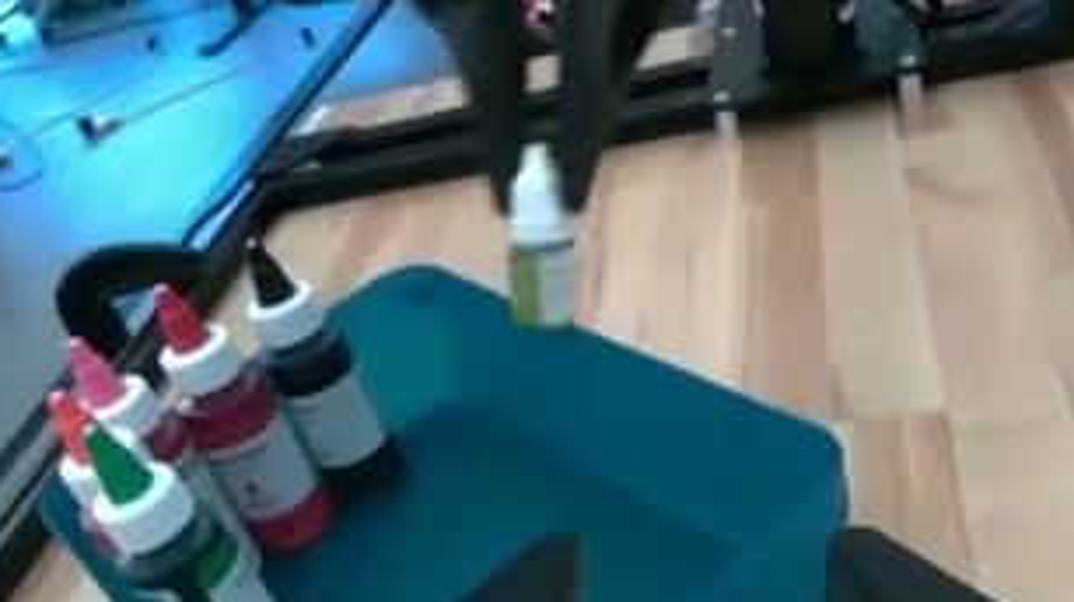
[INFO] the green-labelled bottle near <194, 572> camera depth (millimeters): 356
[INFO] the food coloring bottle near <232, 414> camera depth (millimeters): 423
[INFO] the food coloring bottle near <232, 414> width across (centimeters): 3.3
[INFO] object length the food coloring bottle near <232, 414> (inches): 4.5
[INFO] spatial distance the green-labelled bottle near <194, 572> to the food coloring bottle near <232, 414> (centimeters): 8.3
